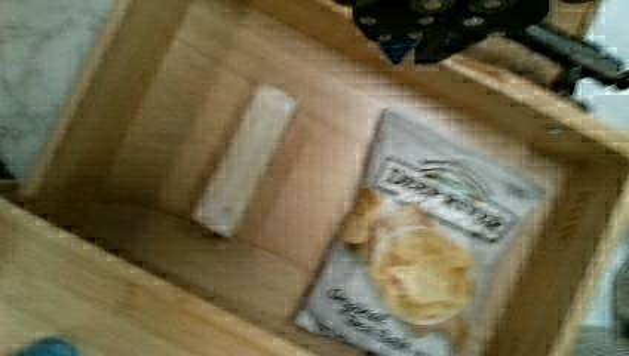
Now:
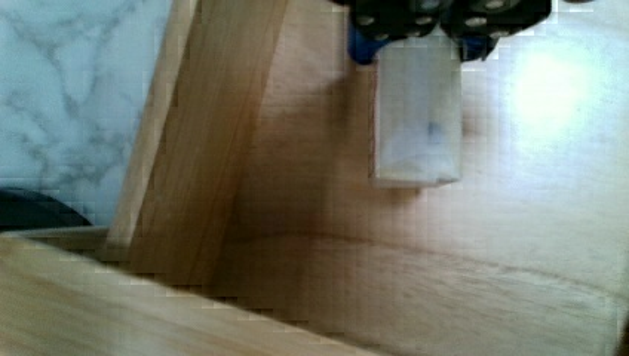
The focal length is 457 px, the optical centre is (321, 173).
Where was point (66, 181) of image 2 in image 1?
out of view
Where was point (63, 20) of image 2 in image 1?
[11, 25]
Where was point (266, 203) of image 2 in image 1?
[123, 182]
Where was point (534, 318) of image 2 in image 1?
[261, 273]
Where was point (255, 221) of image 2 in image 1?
[115, 192]
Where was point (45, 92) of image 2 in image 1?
out of view
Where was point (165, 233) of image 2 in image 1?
[51, 193]
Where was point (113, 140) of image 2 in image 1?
[32, 116]
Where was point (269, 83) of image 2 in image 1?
[140, 110]
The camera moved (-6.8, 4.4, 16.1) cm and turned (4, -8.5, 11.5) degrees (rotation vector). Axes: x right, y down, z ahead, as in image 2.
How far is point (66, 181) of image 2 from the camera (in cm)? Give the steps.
In image 1: out of view, so can't triangulate
Estimated depth ≈ 27.5 cm
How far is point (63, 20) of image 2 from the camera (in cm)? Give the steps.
In image 1: (11, 25)
Lens distortion: small
With the camera's turn undone = (11, 25) rotated by (-4, 8.5, -11.5) degrees = (88, 122)
Parallax in y = 122 - 20 = 102 px
Pixels from centre = 122 - 173 = -51 px
Depth = (focal length * move down - pixels from centre * move ahead) / parallax = (457 * 4.4 - (-51) * 16.1) / 102 = (2010.8 - (-821.1)) / 102 = 2831.9 / 102 = 27.8 cm
